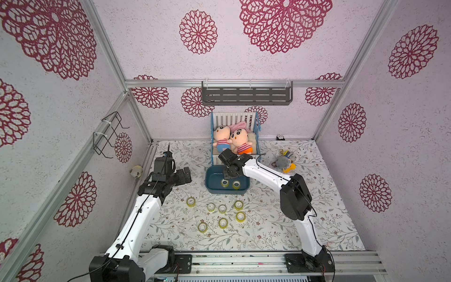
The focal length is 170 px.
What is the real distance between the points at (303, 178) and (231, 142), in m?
0.563
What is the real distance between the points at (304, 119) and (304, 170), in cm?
34.5
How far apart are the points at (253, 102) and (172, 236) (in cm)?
80.2
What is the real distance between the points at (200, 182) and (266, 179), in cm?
51.0
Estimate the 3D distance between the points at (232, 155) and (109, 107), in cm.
65.3
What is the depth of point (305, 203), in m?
0.567
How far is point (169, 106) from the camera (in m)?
1.080
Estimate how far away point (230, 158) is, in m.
0.750
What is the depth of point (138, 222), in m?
0.462
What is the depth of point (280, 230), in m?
0.852
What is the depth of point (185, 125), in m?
1.192
